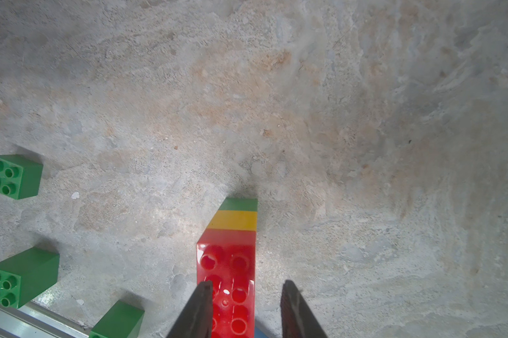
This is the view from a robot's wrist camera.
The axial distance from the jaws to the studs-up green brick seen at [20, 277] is 3 inches.
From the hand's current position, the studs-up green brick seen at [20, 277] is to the left.
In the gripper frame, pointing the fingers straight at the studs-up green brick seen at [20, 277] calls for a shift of 8 inches left and 3 inches down.
